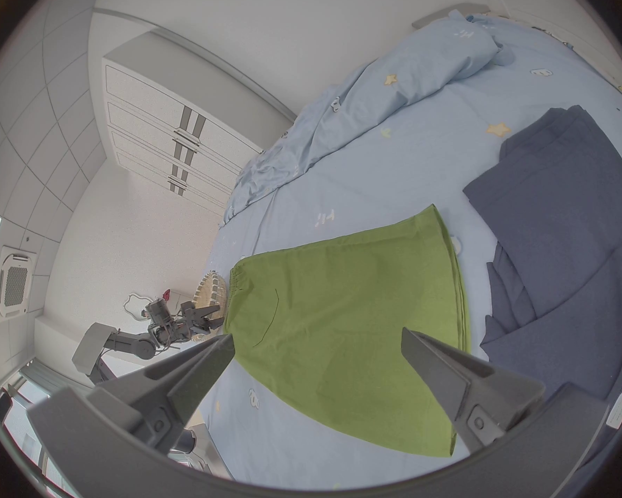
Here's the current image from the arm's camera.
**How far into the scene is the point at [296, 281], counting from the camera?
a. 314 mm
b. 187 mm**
a

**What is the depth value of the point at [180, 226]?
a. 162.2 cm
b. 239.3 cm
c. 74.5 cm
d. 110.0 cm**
b

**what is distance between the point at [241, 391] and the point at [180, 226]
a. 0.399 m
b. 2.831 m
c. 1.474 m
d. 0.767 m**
b

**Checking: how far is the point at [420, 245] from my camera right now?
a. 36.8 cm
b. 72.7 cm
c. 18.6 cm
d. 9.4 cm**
c

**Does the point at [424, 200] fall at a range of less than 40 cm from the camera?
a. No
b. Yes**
b

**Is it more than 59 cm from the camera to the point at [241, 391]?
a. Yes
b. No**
b

